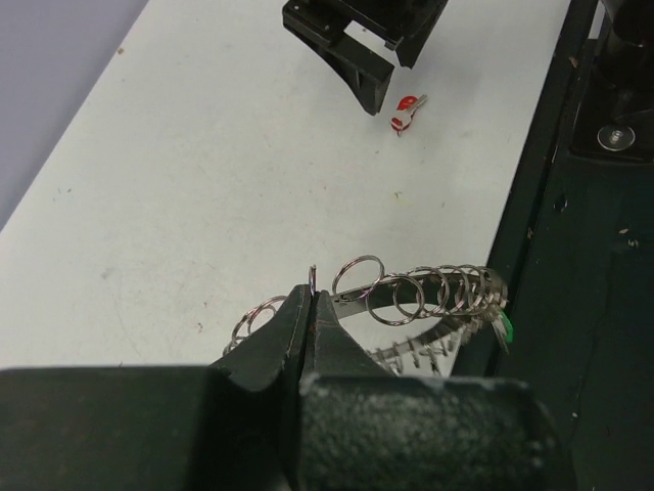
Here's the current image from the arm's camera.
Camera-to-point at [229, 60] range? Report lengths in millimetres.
about 603 mm
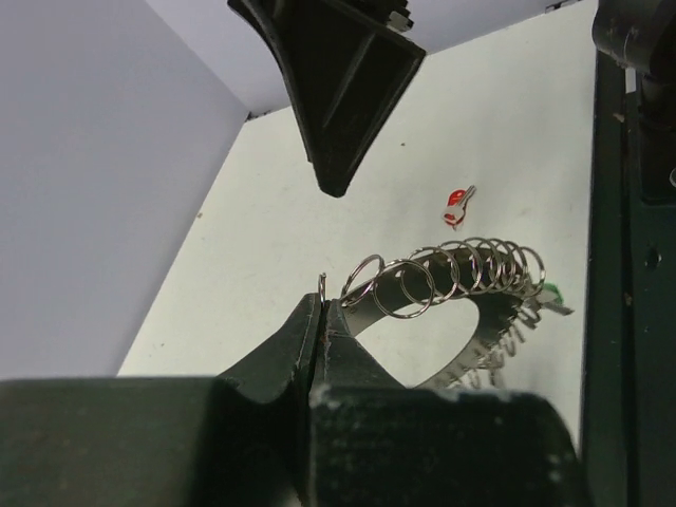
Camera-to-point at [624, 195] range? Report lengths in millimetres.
about 379 mm
